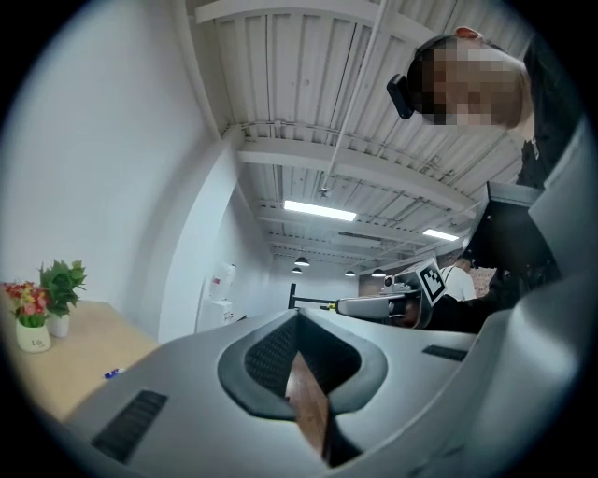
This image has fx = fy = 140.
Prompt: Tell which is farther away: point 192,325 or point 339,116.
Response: The farther one is point 339,116.

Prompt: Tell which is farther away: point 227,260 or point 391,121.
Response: The farther one is point 227,260.

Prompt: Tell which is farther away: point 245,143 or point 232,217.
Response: The farther one is point 232,217.

